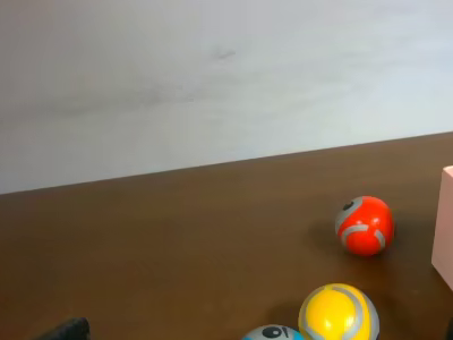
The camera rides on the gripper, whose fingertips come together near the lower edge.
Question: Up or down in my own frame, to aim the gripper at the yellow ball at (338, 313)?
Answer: down

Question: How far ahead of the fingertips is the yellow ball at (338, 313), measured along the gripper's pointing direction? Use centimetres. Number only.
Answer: 12.1

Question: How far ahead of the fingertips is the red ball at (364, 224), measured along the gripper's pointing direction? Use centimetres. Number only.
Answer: 23.4

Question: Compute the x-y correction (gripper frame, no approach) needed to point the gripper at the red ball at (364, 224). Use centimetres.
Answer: 8.6 to the right and 9.8 down

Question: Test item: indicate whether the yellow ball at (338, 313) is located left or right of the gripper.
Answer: right

